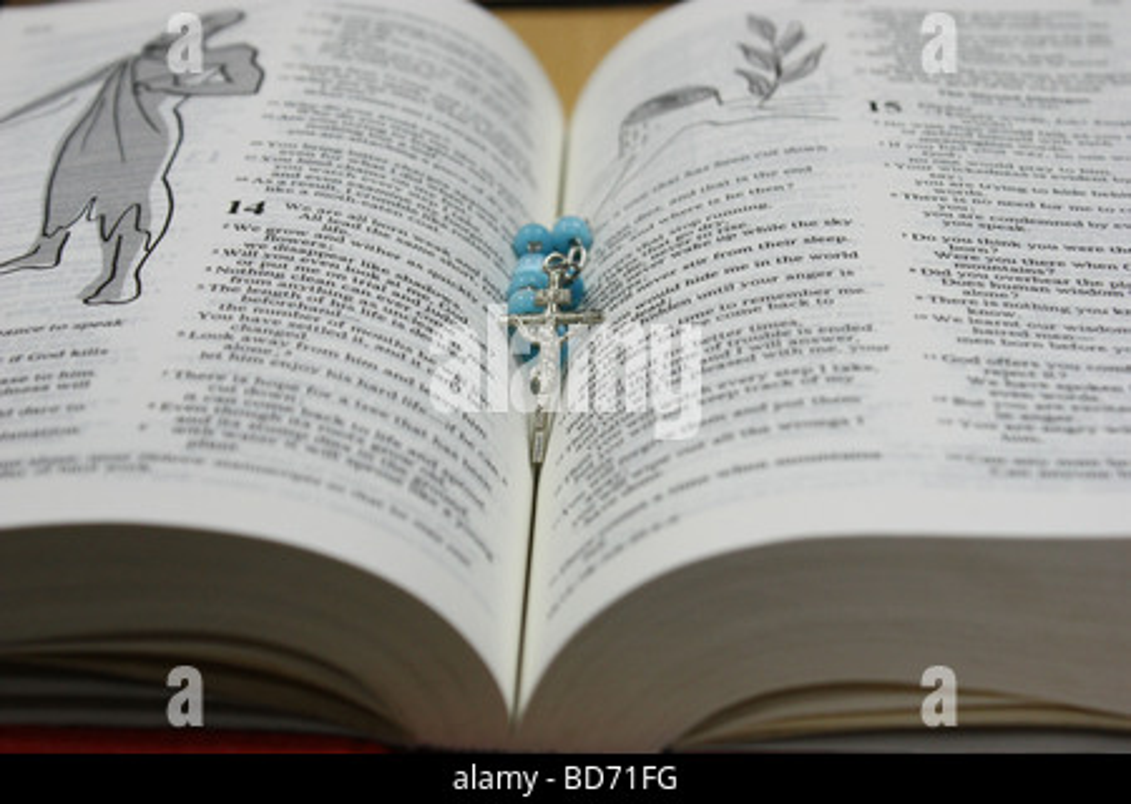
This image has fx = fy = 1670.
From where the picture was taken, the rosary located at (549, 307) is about 30 cm away.
